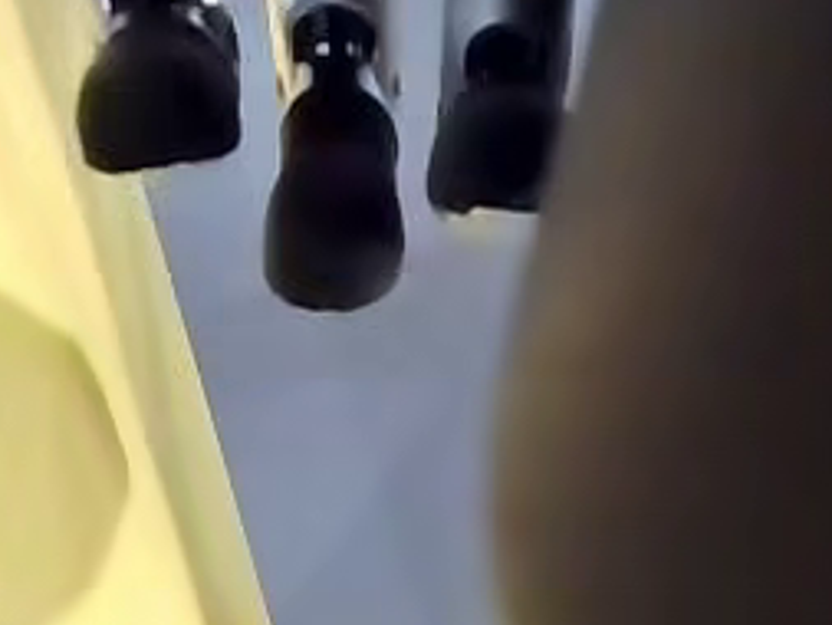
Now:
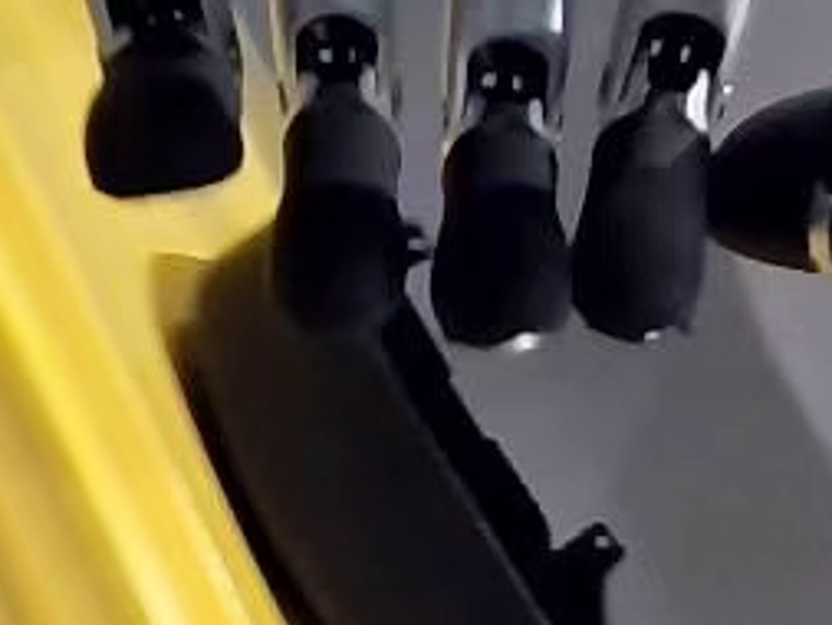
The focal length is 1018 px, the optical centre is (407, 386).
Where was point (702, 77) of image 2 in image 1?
on the gripper
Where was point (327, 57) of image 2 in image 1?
on the gripper
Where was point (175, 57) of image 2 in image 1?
on the gripper
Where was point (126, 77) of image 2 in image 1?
on the gripper
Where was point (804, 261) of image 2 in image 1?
on the gripper
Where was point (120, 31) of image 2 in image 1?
on the gripper
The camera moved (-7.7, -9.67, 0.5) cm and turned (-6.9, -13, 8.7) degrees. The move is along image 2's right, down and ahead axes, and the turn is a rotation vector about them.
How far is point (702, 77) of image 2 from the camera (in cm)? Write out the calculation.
Same point in image 1: it moves with the camera, so can't triangulate
Depth ≈ 10.7 cm
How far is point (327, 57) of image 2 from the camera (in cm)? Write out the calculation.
Same point in image 1: it moves with the camera, so can't triangulate
Depth ≈ 12.0 cm
